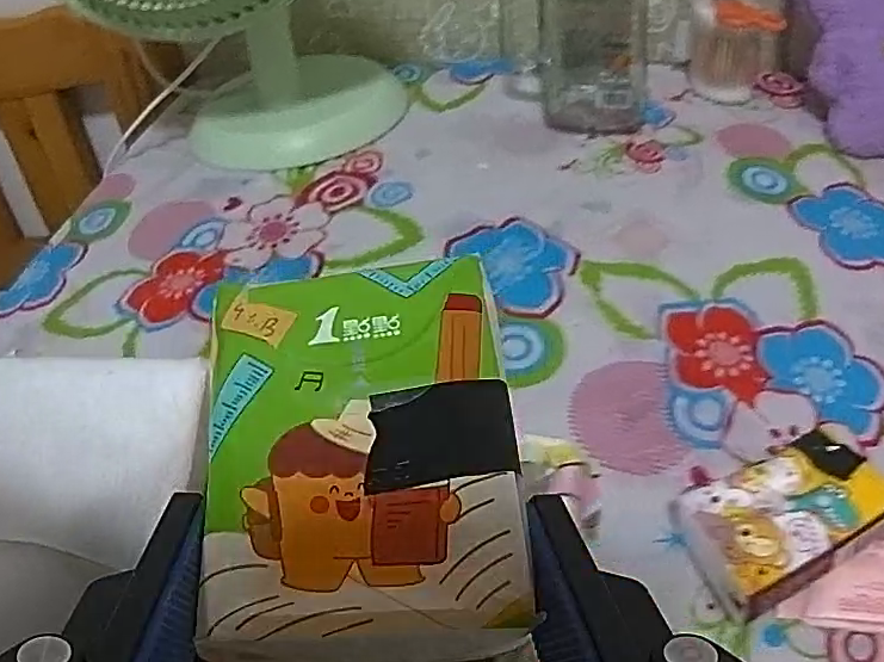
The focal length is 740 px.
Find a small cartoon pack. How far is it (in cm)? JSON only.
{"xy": [360, 438], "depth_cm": 11.5}
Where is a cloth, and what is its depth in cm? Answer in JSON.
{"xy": [712, 282], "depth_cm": 35.1}
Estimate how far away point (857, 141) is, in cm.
41.2
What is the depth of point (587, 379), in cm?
31.8
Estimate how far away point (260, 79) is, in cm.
52.5
